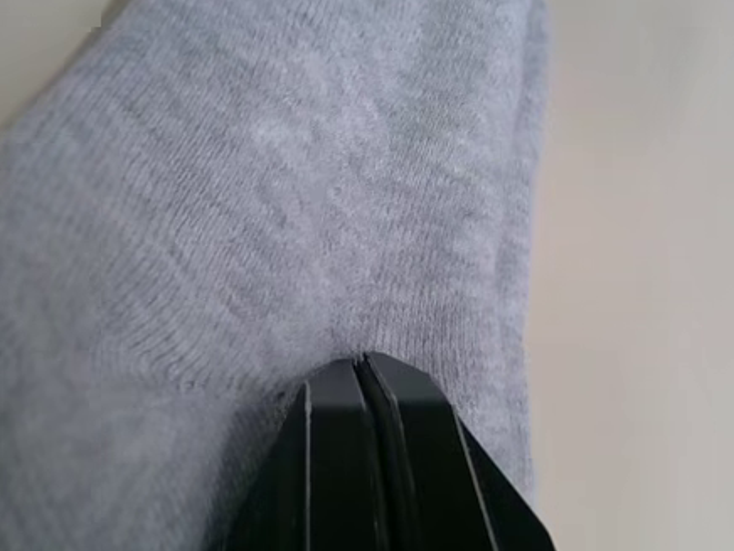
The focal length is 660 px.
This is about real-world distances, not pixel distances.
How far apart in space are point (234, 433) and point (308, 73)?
0.059 meters

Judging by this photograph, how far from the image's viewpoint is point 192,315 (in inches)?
3.14

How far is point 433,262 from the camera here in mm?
112

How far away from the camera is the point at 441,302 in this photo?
0.361 feet

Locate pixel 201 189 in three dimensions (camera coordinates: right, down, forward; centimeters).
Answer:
(-2.2, -1.1, 8.6)

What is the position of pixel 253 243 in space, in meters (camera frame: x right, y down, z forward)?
(-0.016, -0.004, 0.090)

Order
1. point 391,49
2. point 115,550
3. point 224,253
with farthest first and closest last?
1. point 391,49
2. point 224,253
3. point 115,550

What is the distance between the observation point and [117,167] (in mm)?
80

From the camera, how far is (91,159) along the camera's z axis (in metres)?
0.079

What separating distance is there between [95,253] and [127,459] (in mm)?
24

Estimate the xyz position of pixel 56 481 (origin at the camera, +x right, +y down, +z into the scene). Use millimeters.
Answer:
(-30, 20, 60)

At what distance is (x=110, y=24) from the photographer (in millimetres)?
89

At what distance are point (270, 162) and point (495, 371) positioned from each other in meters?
0.048

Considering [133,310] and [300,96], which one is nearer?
[133,310]

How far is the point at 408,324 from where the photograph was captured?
10.6 centimetres

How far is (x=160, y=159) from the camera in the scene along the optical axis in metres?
0.084

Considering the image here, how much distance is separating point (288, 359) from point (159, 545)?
0.032 m

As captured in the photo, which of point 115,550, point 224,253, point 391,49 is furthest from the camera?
point 391,49

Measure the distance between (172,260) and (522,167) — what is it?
2.79 inches

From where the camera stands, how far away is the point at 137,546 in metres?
0.062

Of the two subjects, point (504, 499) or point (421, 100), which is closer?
point (504, 499)

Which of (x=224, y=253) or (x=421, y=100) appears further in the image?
(x=421, y=100)

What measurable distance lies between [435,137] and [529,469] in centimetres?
5.9
